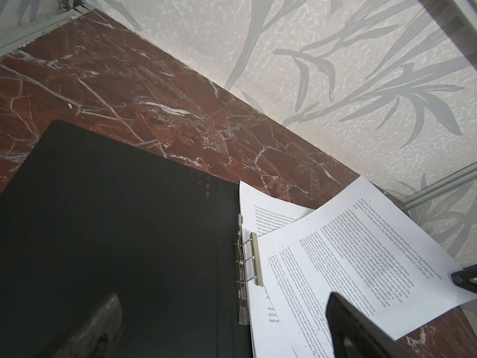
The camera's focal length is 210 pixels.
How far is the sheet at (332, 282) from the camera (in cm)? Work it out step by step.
True size ≈ 25.2 cm
Edge pixels: (276, 313), (425, 233)
Apparent size = √((425 - 276)² + (313 - 233)²) = 169 px
Depth = focal length × true size / apparent size = 210 × 25.2 / 169 = 31.3 cm
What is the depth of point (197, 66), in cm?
55.4
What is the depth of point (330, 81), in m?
0.558
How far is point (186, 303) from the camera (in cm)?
23.2
